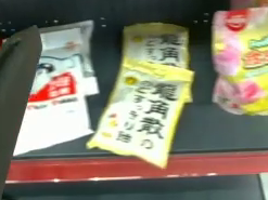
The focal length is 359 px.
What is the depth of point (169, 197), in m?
0.91
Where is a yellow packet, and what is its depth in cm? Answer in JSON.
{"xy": [144, 88], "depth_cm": 63.3}
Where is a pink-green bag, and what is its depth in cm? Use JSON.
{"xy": [264, 56], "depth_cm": 54.0}
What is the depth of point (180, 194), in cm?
91.1
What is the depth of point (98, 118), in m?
0.61
